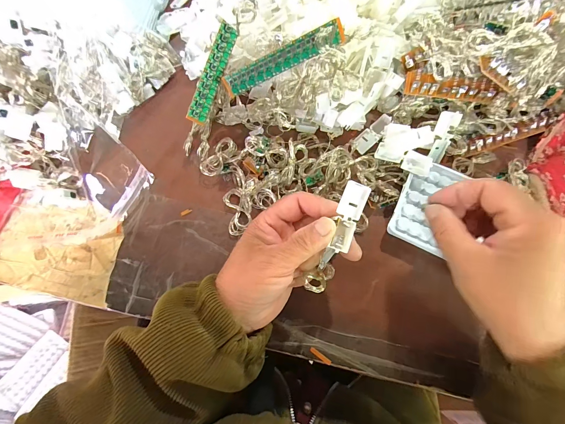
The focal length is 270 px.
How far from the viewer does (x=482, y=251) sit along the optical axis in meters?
0.185

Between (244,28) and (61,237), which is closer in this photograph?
(61,237)

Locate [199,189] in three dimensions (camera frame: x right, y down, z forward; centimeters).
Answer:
(-9.1, -2.5, 29.8)

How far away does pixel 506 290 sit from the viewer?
17.2cm

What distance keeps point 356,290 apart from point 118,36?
37.9cm

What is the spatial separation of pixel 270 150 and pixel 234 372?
204 mm

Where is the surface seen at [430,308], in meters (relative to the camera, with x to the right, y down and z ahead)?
(0.149, 0.097, 0.273)

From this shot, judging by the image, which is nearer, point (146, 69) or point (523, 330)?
point (523, 330)

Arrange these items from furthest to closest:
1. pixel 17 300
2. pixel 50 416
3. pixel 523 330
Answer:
pixel 17 300
pixel 50 416
pixel 523 330

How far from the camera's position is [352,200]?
0.213m

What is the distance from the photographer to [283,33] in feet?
1.016

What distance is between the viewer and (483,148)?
1.002 feet

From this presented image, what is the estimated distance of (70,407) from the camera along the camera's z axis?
0.199 meters

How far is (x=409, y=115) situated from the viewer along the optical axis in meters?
0.317

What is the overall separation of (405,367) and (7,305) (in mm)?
779

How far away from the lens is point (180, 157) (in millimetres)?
314

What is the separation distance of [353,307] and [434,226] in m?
0.108

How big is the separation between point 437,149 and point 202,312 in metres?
0.286

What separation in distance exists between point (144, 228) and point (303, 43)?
0.246m

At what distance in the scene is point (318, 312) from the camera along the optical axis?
26.0cm

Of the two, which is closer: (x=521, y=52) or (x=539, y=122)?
(x=521, y=52)

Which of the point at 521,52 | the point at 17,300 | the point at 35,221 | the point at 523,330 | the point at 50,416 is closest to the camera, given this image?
the point at 523,330

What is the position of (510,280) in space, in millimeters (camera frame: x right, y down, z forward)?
(144, 43, 172)
